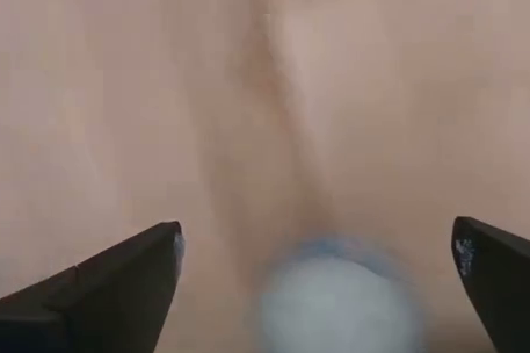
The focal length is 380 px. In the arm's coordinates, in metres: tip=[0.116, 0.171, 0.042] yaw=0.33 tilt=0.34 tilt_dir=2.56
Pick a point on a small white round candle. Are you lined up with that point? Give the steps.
Small white round candle: pixel (341, 305)
Where the gripper would land: (337, 198)
Error right in the image ~ 0.002 m
Error up in the image ~ -0.048 m
Image right, in the arm's axes = (cos(yaw), sin(yaw)) = (cos(0.33), sin(0.33)) = (0.946, 0.324)
Image up, in the arm's axes = (-sin(yaw), cos(yaw)) = (-0.324, 0.946)
Move = error right * image right + error up * image up = 0.002 * (0.946, 0.324) + (-0.048) * (-0.324, 0.946) = (0.017, -0.045) m
Goal = tip + move = (0.116, 0.171) + (0.017, -0.045) = (0.133, 0.126) m
Length of the move = sqrt(0.017**2 + (-0.045)**2) = 0.048 m
Lined up (within 0.02 m)? 0.048 >= 0.02, so no
